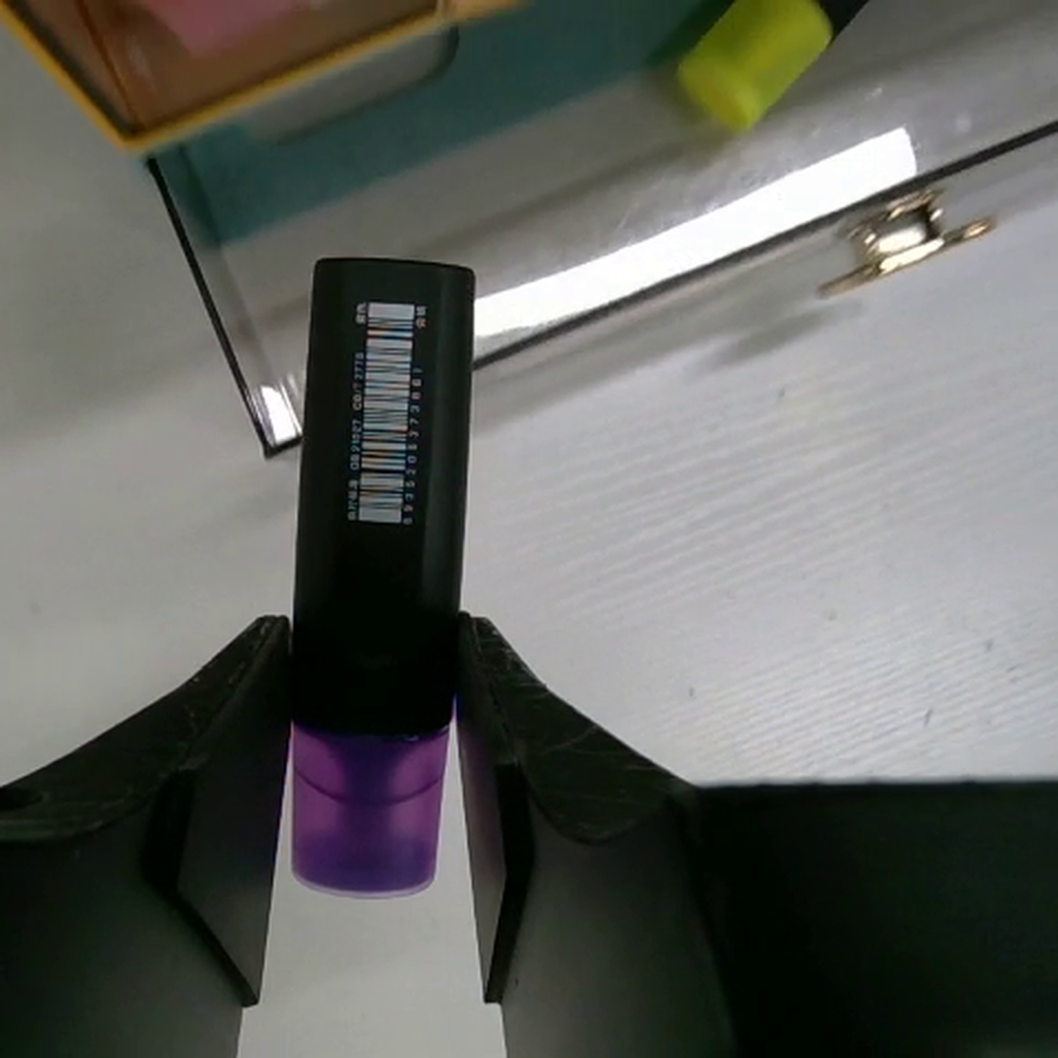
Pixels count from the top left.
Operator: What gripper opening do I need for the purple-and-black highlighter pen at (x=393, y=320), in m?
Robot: 0.025 metres
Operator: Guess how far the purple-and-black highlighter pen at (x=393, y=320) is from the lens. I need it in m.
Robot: 0.123 metres
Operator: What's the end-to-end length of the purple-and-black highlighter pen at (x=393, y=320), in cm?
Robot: 10.0 centimetres
